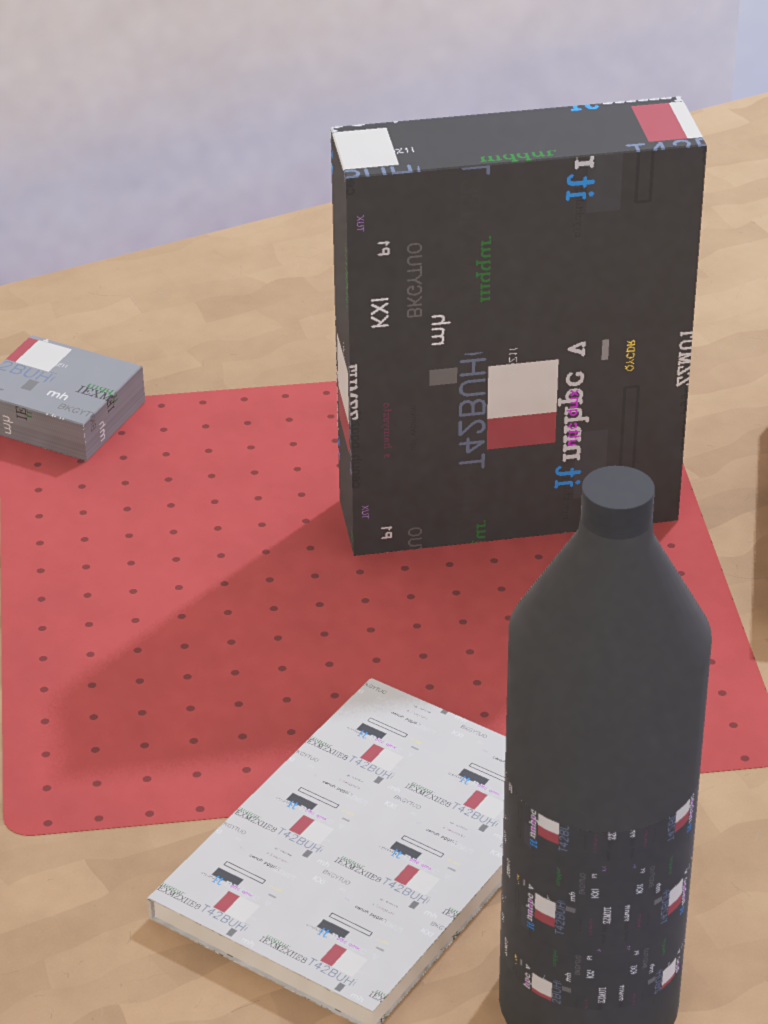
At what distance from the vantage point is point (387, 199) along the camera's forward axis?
1.377m

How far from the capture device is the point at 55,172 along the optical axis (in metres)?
1.873

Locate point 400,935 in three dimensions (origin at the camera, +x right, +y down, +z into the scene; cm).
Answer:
(0.8, 20.9, 125.8)

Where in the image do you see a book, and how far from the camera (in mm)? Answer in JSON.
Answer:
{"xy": [352, 856], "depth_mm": 1302}

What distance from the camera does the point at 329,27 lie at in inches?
75.12

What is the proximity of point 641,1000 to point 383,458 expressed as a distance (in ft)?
1.335

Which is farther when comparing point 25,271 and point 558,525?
point 25,271

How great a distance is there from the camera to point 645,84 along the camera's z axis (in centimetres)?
207.2

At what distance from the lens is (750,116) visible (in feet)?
6.389

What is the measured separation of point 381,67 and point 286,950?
892mm

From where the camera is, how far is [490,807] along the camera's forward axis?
1.329m

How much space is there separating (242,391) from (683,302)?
339 millimetres

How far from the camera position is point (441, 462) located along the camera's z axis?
4.889ft

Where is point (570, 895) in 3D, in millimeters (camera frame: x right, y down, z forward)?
(84, 172, 1146)

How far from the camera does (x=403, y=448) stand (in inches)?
58.25

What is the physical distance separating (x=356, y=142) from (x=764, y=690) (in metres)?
0.378

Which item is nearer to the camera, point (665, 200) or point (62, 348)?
point (665, 200)

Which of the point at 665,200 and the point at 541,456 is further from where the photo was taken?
the point at 541,456
